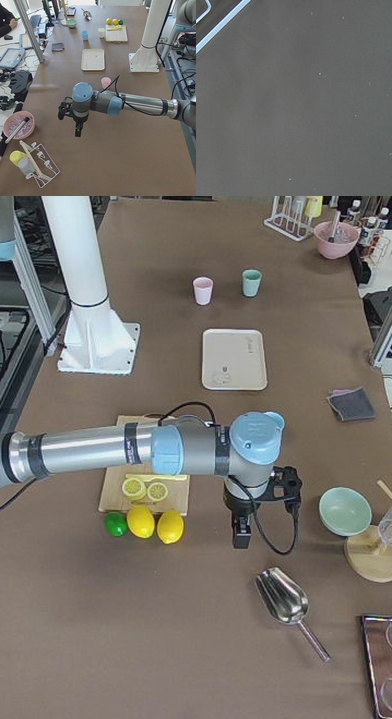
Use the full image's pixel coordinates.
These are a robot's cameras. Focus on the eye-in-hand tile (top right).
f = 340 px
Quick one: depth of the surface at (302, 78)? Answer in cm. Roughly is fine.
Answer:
Roughly 41 cm.
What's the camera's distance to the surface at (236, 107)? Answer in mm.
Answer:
Roughly 401 mm.
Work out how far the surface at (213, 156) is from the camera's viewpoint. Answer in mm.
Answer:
Roughly 388 mm.
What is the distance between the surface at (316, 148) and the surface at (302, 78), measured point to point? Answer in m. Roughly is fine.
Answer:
Roughly 0.09 m.
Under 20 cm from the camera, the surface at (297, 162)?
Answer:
Nope.
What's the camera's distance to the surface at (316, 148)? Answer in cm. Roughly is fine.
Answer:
Roughly 40 cm.
